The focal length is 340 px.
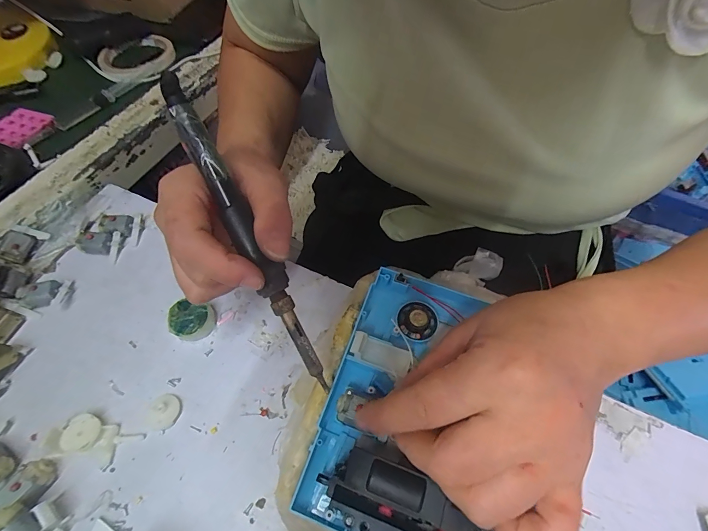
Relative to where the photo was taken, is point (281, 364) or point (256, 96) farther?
point (256, 96)

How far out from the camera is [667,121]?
0.189m

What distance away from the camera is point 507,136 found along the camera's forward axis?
0.707 feet

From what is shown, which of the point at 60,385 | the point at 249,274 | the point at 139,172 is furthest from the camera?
the point at 139,172

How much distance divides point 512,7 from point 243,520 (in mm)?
339

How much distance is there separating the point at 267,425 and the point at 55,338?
0.620 feet

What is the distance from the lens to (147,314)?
0.289m

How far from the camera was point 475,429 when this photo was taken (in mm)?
146

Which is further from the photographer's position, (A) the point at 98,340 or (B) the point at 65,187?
(B) the point at 65,187

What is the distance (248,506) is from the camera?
222mm

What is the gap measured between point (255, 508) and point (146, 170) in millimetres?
379

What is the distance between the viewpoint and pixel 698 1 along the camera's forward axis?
0.140 metres

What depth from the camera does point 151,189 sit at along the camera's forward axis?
419 mm

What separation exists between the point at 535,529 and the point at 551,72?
0.739ft

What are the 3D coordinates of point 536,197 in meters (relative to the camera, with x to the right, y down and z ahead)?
(0.130, -0.048, 0.243)

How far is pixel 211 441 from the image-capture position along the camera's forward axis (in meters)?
0.241

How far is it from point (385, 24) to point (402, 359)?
21.8cm

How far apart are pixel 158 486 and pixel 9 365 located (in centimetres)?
15.1

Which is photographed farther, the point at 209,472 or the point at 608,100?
the point at 209,472

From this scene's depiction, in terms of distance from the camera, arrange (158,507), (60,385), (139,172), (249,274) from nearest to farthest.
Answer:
(249,274) < (158,507) < (60,385) < (139,172)

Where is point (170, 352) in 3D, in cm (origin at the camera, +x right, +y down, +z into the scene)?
(-14.7, 6.9, 27.3)

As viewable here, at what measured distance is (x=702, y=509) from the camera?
0.227 metres

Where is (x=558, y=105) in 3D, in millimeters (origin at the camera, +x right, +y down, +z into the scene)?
(117, -92, 196)
